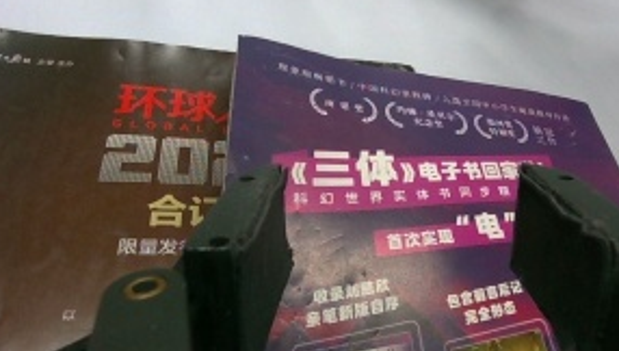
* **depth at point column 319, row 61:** 208 millimeters
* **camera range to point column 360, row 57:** 254 millimeters
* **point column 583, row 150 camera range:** 217 millimeters
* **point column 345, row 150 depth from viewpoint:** 185 millimeters
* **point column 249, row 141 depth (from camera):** 176 millimeters
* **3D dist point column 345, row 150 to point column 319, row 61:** 48 millimeters
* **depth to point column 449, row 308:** 156 millimeters
